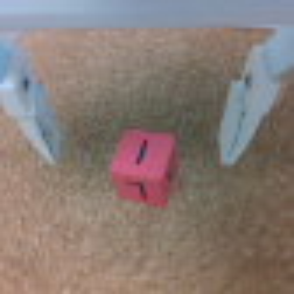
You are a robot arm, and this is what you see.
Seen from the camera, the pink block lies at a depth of 0.22 m.
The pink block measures 0.04 m across.
